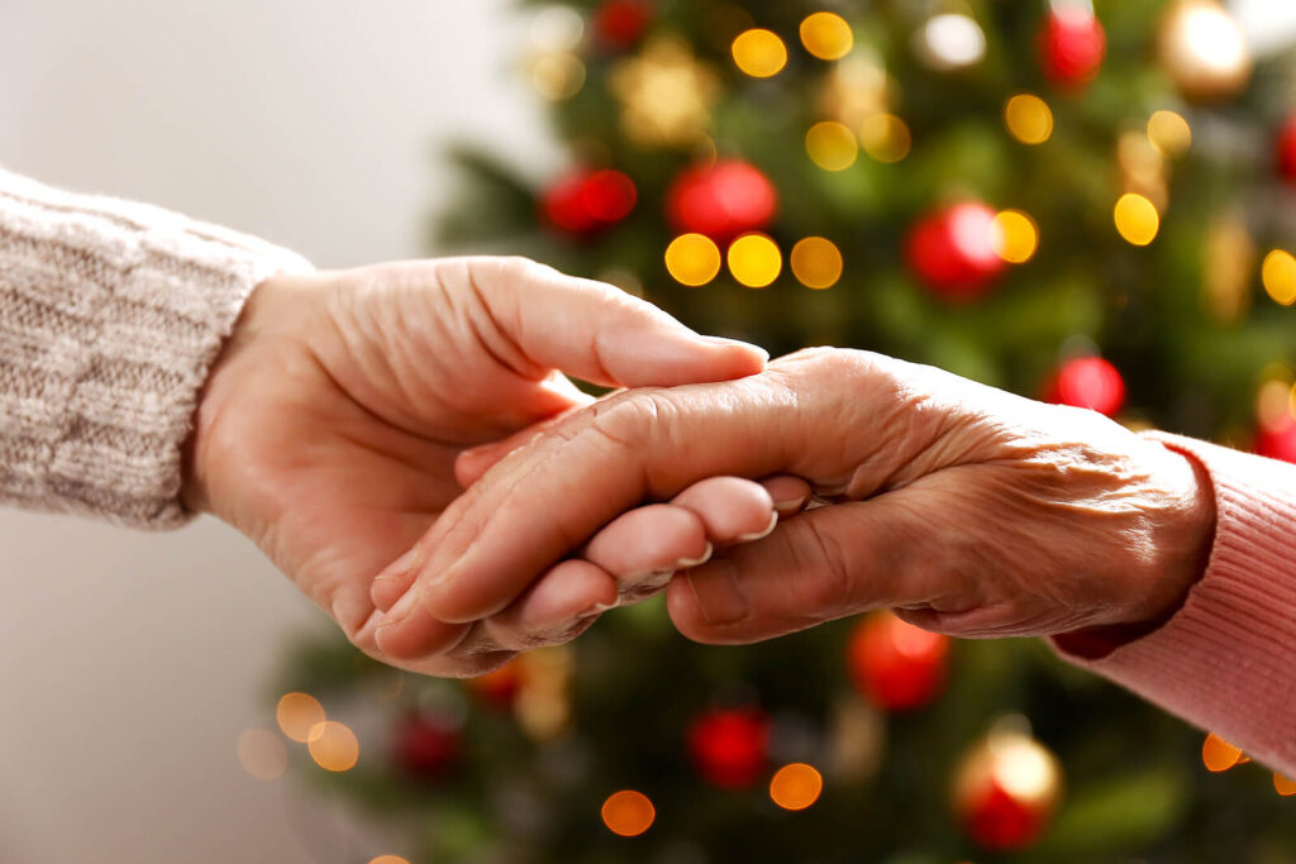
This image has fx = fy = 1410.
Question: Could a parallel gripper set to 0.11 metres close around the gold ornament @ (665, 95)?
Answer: Yes.

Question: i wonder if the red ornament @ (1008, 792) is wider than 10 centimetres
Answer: No.

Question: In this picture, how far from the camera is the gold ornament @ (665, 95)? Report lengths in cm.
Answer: About 81.9 centimetres.

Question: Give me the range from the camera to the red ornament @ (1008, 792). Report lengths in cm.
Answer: About 72.5 centimetres.

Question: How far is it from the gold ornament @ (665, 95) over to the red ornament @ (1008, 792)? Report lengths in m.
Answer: About 0.430 metres.

